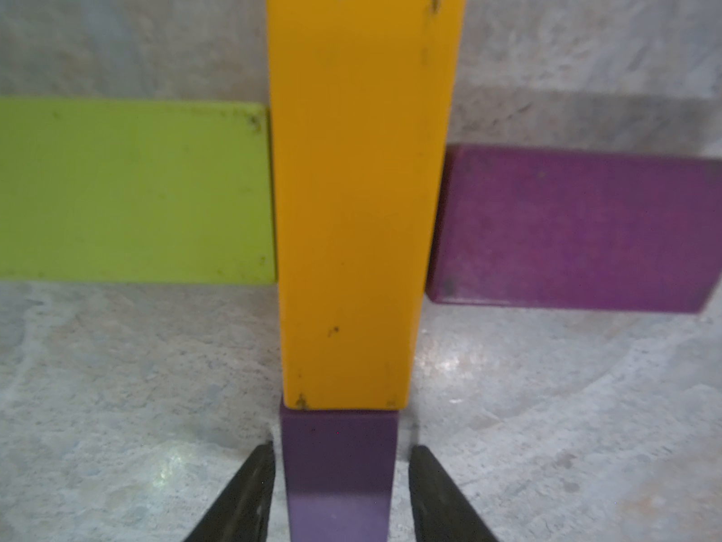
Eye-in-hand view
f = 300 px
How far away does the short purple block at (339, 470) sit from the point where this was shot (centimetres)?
7.4 centimeters
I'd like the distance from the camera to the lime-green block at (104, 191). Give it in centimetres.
5.0 centimeters
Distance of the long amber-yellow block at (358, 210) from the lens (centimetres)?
5.4 centimeters
